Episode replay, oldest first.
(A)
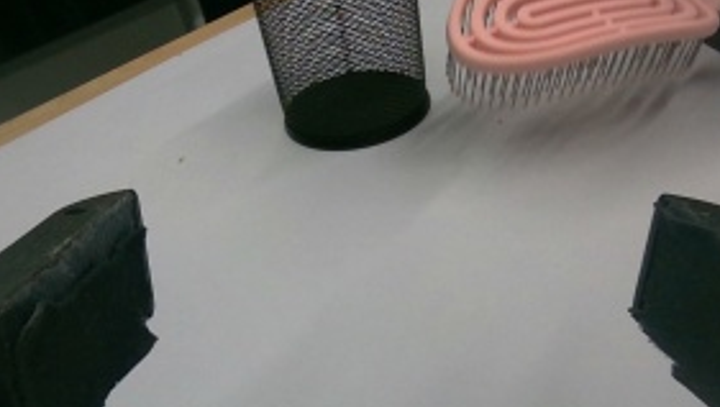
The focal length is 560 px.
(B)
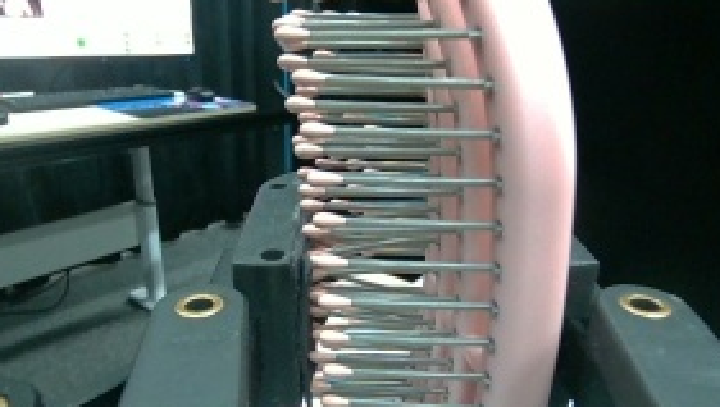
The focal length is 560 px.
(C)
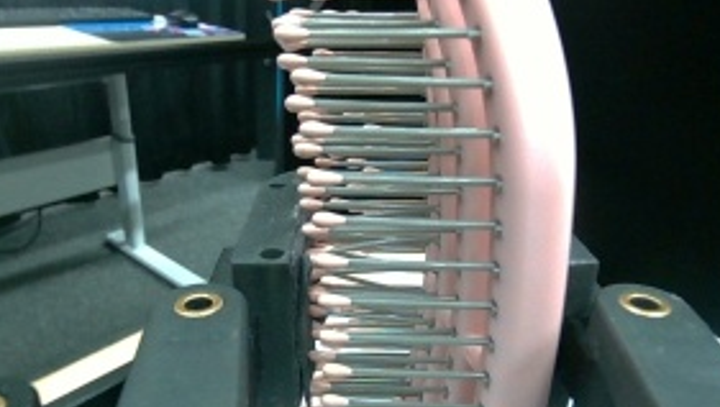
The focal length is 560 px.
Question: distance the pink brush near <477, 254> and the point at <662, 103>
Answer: 78.2cm.

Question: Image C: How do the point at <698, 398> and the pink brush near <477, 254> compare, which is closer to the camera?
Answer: The point at <698, 398>.

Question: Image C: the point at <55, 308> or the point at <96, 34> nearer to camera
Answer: The point at <96, 34>.

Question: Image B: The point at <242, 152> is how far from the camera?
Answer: 252.2cm.

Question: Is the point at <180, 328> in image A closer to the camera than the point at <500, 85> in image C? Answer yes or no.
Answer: No.

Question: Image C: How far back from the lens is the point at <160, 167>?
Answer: 224.8cm.

